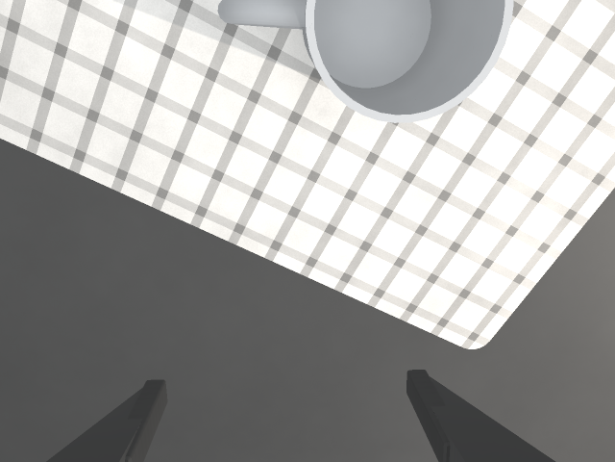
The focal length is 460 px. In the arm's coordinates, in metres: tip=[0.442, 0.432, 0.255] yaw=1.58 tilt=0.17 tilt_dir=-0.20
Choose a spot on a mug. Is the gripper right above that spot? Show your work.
Mug: pixel (391, 48)
Going straight down, the gripper lands at: (292, 185)
Gap right in the image ≈ 0.055 m
Gap up in the image ≈ 0.078 m
Image right, in the arm's axes = (cos(yaw), sin(yaw)) = (cos(1.58), sin(1.58)) = (-0.009, 1.000)
Image up, in the arm's axes = (-sin(yaw), cos(yaw)) = (-1.000, -0.009)
Move = gap right × image right + gap up × image up = 0.055 × (-0.009, 1.000) + 0.078 × (-1.000, -0.009) = (-0.078, 0.054) m
New position = tip + move = (0.442, 0.432) + (-0.078, 0.054) = (0.364, 0.486) m
Length of the move = √((-0.078)² + 0.054²) = 0.095 m
Lined up (within 0.02 m)? 0.095 ≥ 0.02, so no
